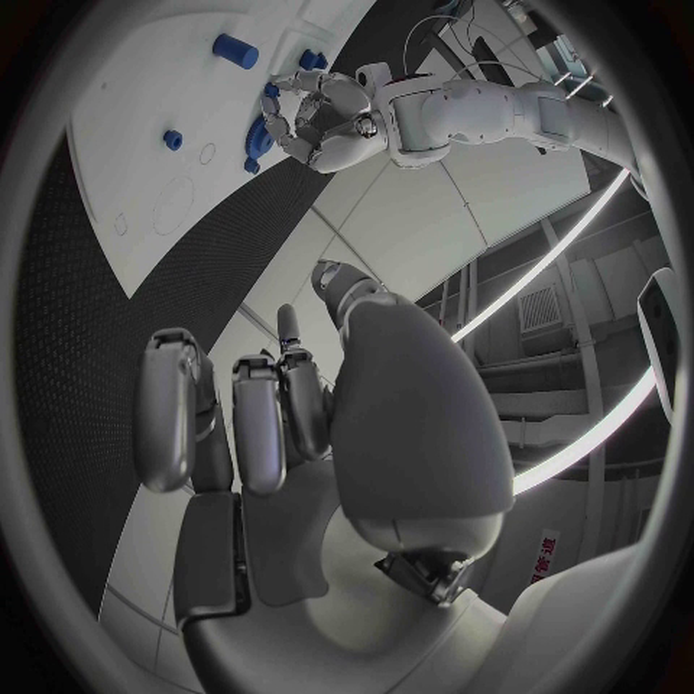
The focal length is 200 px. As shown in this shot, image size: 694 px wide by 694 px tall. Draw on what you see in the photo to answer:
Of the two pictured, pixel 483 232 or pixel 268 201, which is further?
pixel 483 232

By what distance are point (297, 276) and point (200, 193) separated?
1121mm

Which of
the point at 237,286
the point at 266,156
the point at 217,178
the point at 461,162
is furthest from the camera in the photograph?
the point at 461,162

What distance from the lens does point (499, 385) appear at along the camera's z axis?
2349 mm

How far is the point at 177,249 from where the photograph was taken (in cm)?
21.1

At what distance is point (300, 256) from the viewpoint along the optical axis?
1.25m

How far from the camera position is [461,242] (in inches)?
54.60

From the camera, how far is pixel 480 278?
3.47m

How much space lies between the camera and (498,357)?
288.6 cm

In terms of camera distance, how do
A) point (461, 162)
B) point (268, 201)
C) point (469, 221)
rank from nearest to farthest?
point (268, 201) → point (461, 162) → point (469, 221)

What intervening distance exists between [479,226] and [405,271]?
0.74 metres

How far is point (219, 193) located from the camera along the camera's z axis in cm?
22.8

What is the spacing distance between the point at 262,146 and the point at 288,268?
42.84 inches

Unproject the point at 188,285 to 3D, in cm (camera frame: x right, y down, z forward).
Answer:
(-30.2, -9.5, 30.4)

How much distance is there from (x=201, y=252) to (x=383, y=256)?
1422 millimetres

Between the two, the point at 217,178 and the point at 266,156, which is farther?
the point at 266,156

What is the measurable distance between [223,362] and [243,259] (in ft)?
2.95

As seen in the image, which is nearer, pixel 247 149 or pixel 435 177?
pixel 247 149

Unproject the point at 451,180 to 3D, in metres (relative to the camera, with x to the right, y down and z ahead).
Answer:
(0.836, -1.013, 1.131)

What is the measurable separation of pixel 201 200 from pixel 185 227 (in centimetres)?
3.8

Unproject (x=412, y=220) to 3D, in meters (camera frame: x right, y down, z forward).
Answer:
(0.562, -0.799, 1.362)

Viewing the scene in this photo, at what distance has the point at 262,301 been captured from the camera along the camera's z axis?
1.29 metres

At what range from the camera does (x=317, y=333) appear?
4.491 feet
